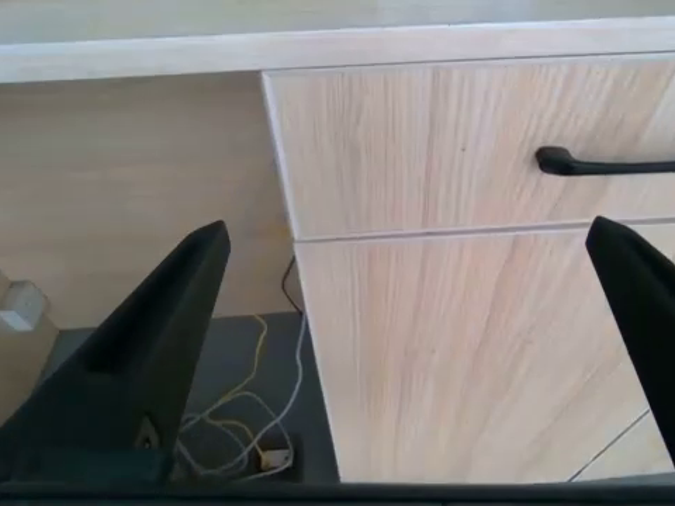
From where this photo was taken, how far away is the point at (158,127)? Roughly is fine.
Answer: Roughly 0.84 m
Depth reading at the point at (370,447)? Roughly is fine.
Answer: Roughly 0.72 m
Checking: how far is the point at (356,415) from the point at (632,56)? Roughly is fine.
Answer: Roughly 0.52 m
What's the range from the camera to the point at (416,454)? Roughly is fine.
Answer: Roughly 0.76 m
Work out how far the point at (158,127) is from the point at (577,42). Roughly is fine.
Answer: Roughly 0.75 m
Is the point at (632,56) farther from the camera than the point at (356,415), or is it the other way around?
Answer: The point at (356,415)
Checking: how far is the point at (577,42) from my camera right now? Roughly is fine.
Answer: Roughly 0.25 m
